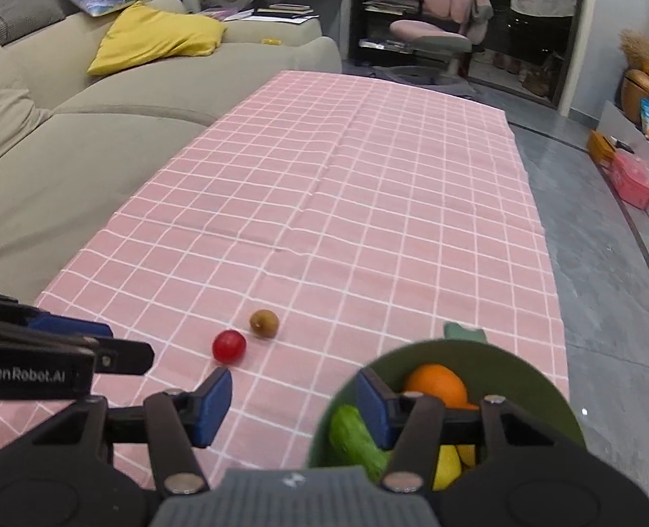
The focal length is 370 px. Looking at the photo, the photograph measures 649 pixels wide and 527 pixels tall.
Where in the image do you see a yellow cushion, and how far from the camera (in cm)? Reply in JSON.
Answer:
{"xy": [155, 37], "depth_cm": 100.8}

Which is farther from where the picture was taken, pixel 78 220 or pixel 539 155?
pixel 539 155

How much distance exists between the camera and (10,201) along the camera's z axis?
1.569 feet

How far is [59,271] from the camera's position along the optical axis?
1.305ft

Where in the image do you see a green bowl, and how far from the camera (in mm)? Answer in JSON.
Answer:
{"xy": [542, 390], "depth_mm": 227}

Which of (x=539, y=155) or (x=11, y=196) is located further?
(x=539, y=155)

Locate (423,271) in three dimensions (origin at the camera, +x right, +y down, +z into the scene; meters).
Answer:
(0.111, 0.008, 0.410)

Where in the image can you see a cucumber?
(356, 437)

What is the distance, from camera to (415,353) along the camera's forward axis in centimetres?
24.6

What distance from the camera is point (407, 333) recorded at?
348 mm

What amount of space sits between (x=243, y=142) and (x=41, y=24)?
1.017m

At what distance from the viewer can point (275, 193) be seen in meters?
0.498

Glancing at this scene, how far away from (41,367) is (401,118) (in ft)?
2.490

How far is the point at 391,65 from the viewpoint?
240.1 cm

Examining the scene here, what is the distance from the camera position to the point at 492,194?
0.540m

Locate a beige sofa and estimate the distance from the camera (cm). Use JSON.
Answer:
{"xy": [26, 162], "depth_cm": 57.3}

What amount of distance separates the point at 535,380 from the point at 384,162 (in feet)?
1.400

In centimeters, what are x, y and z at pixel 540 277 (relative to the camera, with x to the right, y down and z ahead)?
(27.4, 1.4, 41.6)

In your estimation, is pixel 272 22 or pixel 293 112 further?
pixel 272 22

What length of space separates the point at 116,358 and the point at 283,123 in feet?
1.992

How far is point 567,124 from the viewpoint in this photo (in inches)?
84.44
